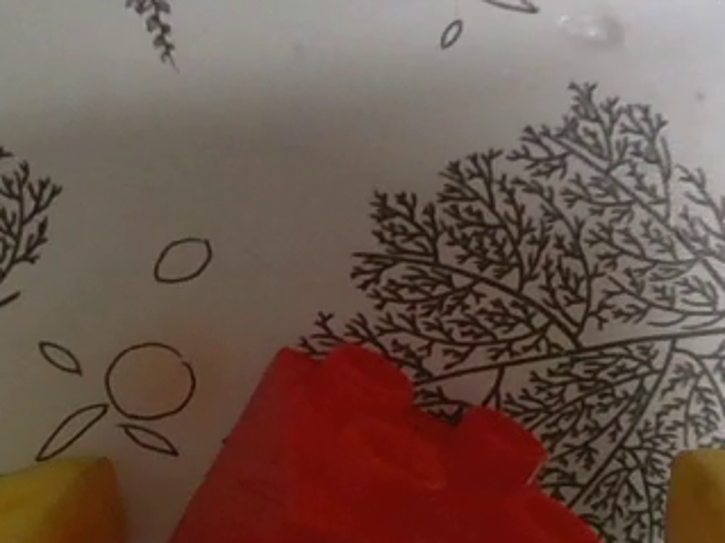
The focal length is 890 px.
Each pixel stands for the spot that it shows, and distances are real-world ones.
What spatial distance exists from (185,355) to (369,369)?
0.77 inches

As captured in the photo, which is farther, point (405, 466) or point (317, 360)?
point (317, 360)

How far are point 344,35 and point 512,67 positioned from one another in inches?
0.69

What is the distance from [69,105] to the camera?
0.085m

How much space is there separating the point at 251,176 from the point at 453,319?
27 mm

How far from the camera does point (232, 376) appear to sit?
0.315 feet

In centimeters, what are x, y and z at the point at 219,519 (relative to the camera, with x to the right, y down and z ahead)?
(-1.2, 2.1, 8.0)

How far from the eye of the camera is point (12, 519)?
0.080 meters

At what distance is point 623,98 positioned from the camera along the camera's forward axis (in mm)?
91

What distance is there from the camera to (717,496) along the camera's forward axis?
84mm

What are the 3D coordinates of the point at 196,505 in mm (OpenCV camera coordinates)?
(-17, 24, 95)

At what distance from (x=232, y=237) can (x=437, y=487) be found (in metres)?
0.033

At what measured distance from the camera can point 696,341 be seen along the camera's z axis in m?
0.101

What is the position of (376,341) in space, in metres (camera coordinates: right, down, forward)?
(0.002, 0.007, 0.097)

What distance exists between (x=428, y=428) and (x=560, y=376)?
1.9 centimetres

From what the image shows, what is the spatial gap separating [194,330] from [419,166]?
0.029 metres

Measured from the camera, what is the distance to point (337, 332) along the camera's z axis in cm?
9.6

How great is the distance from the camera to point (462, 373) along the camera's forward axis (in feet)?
0.325

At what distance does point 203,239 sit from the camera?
3.59 inches
